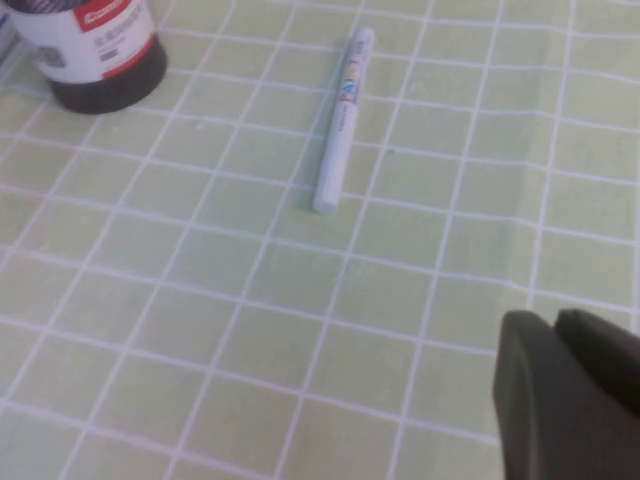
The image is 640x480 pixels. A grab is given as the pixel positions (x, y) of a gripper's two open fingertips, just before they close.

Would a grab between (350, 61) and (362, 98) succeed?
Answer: No

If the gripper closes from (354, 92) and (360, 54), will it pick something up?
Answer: No

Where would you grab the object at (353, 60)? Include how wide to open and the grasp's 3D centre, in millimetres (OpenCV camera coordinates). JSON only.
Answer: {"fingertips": [[329, 77], [383, 81]], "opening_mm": 36, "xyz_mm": [29, -110, 397]}

